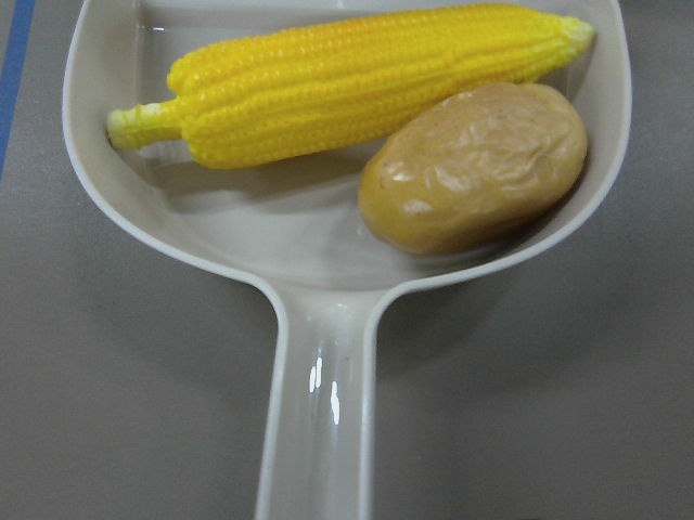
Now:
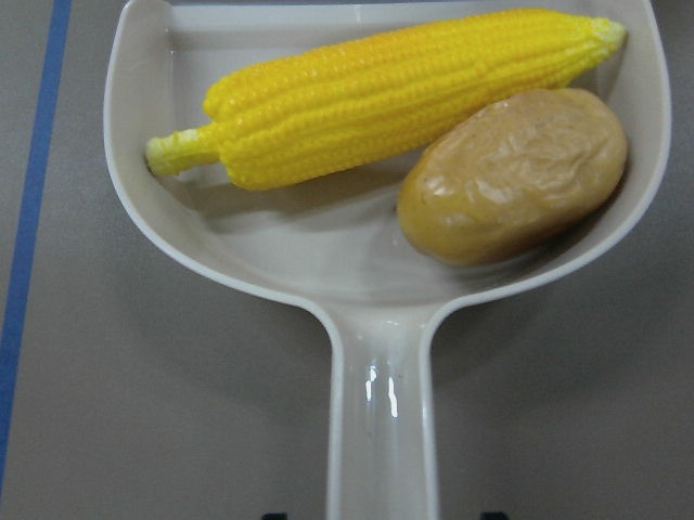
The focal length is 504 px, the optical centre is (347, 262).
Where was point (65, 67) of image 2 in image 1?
[31, 43]
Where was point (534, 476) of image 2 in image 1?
[489, 464]
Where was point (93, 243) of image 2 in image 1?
[53, 222]
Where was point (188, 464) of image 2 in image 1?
[142, 447]
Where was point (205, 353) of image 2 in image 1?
[164, 336]
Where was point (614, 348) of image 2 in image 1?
[572, 339]
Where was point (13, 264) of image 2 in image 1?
out of view
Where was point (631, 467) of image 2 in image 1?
[585, 457]
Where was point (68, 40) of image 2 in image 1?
[35, 16]
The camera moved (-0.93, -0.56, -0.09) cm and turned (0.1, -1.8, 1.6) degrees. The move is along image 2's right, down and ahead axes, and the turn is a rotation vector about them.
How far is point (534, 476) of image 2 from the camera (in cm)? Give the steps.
In image 1: (489, 464)
Lens distortion: small
Corrected for the turn = (489, 464) rotated by (-0.1, 1.8, -1.6) degrees = (512, 463)
Parallax in x = 512 − 534 = -22 px
Pixels from centre = 512 − 347 = 165 px
Depth = (focal length × move right − pixels from centre × move ahead) / parallax = (504 × (-0.93) − 165 × (-0.09)) / (-22) = (-468.72 − (-14.85)) / (-22) = -453.87 / (-22) = 20.6 cm
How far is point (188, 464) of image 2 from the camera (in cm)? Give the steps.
In image 1: (142, 447)
Lens distortion: small
Corrected for the turn = (142, 447) rotated by (-0.1, 1.8, -1.6) degrees = (165, 451)
Parallax in x = 165 − 188 = -23 px
Pixels from centre = 165 − 347 = -182 px
Depth = (focal length × move right − pixels from centre × move ahead) / parallax = (504 × (-0.93) − (-182) × (-0.09)) / (-23) = (-468.72 − 16.38) / (-23) = -485.1 / (-23) = 21.1 cm
